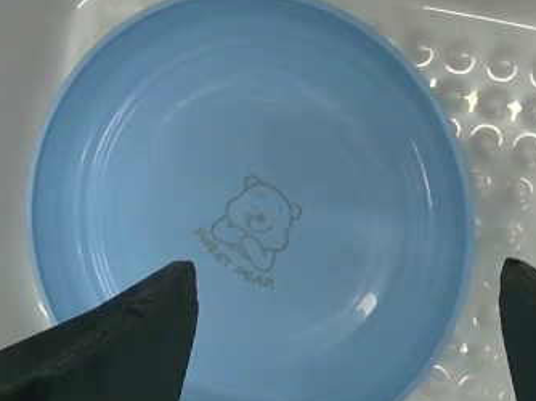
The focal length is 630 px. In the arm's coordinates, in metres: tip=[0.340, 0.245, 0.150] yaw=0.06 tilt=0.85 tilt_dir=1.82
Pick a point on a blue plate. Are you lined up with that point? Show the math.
Blue plate: at (244, 133)
Going straight down, the gripper lands at: (412, 230)
Gap right in the image ≈ -0.077 m
Gap up in the image ≈ 0.042 m
Image right, in the arm's axes = (cos(yaw), sin(yaw)) = (cos(0.06), sin(0.06)) = (0.998, 0.060)
Image up, in the arm's axes = (-sin(yaw), cos(yaw)) = (-0.060, 0.998)
Move = gap right × image right + gap up × image up = -0.077 × (0.998, 0.060) + 0.042 × (-0.060, 0.998) = (-0.079, 0.037) m
New position = tip + move = (0.340, 0.245) + (-0.079, 0.037) = (0.261, 0.282) m
Length of the move = √((-0.079)² + 0.037²) = 0.087 m
Lined up (within 0.02 m)? 0.087 ≥ 0.02, so no
